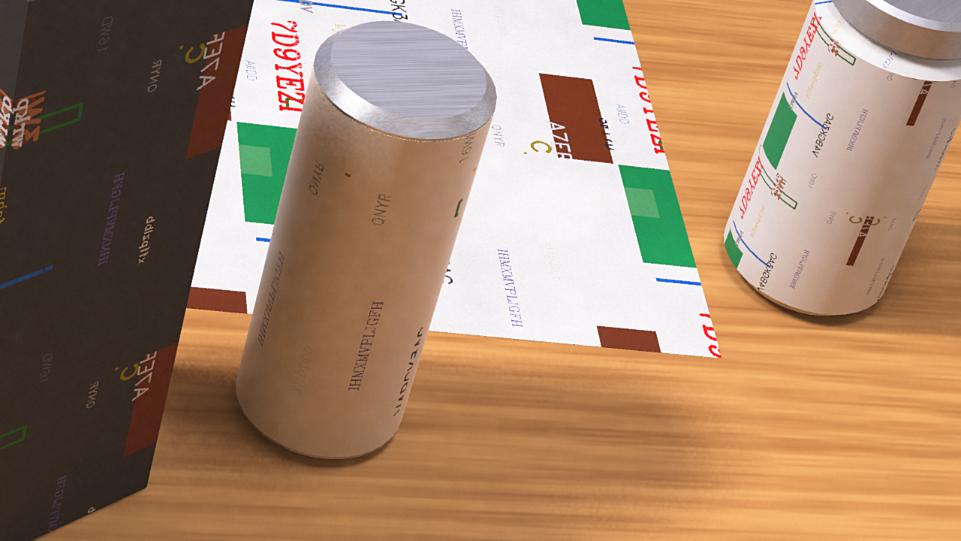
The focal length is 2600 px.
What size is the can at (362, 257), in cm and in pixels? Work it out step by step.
True size ≈ 13.9 cm
Edge pixels: (314, 457), (418, 25)
Apparent size = sqrt((418 - 314)^2 + (457 - 25)^2) = 444 px
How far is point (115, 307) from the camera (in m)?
0.702
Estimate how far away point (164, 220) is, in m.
0.692
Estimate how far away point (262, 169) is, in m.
0.900
